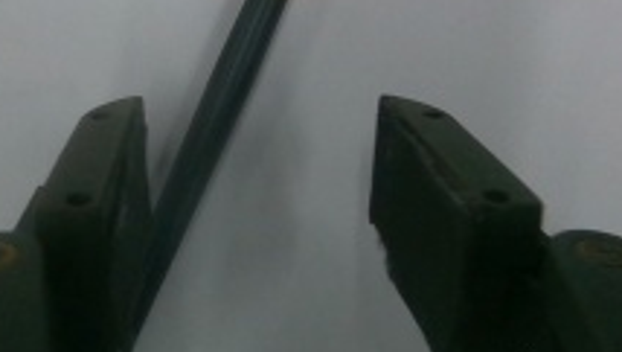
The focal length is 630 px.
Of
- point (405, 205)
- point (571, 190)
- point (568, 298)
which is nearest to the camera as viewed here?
point (568, 298)

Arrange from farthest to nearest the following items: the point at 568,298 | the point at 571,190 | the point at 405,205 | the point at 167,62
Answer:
the point at 571,190, the point at 167,62, the point at 405,205, the point at 568,298

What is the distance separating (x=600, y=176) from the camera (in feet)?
0.474

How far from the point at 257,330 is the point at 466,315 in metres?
0.059

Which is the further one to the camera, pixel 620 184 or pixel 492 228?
pixel 620 184

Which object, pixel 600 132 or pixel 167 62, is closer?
pixel 167 62

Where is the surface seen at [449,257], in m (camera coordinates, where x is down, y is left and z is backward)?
(0.009, -0.016, -0.080)

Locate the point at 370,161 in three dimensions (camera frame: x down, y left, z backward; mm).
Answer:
(-3, -11, -132)

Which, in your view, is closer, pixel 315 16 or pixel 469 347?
pixel 469 347

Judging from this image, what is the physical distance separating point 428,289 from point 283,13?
64 millimetres

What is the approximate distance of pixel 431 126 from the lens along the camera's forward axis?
0.092 metres

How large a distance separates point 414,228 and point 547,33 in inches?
2.78

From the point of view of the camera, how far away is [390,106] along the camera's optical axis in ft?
0.320

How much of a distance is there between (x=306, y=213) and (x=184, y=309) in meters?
0.031

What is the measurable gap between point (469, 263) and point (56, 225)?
4.6 cm

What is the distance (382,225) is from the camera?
0.102 m

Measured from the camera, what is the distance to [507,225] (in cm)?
7.6

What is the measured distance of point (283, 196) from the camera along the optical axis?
128 mm

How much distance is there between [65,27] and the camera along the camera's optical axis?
114mm

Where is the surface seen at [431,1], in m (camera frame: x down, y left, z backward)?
(-0.036, -0.024, -0.132)

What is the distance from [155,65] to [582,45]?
0.089 m

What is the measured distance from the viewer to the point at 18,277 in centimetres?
6.0

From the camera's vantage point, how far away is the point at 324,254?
0.131 meters
